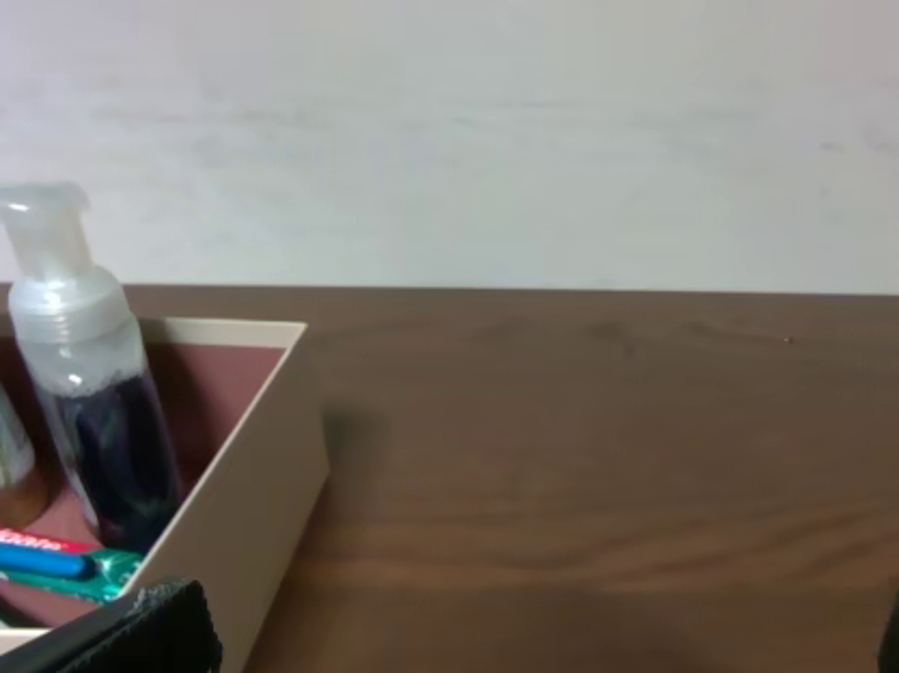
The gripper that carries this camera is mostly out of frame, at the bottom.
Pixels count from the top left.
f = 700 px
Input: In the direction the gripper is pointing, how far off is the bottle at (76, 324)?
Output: 7.6 inches.
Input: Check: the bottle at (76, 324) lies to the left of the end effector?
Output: Yes.
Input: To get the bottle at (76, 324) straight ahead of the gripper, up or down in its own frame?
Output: Down.
